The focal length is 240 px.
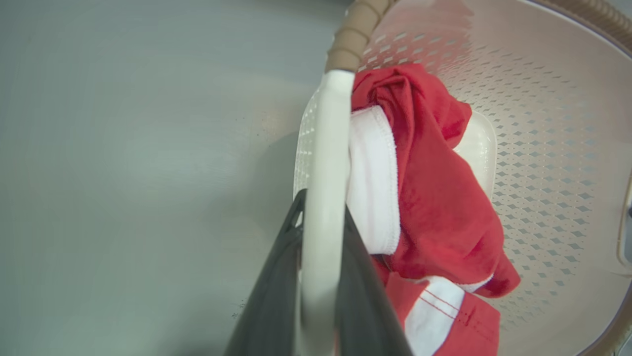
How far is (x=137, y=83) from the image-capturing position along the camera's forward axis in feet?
0.604

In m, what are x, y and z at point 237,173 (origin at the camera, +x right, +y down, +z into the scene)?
(-0.070, -0.013, 0.211)

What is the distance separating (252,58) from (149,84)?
8.6 centimetres

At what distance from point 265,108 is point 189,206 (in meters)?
0.107

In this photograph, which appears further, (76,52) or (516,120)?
(516,120)

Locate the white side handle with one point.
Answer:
[328,138]

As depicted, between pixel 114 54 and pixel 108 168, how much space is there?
8.9cm

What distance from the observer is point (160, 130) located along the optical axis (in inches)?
7.53

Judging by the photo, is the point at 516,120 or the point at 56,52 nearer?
the point at 56,52

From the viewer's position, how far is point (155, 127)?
0.624 feet

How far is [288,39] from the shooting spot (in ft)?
0.716

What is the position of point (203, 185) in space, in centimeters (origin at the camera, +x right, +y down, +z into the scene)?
(-9.6, -0.3, 20.1)

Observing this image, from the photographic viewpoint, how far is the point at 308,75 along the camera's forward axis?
0.743 ft

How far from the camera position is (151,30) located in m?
0.183

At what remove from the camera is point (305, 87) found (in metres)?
0.227

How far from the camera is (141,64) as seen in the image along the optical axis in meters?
0.184

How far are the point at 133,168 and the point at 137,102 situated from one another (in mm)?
53
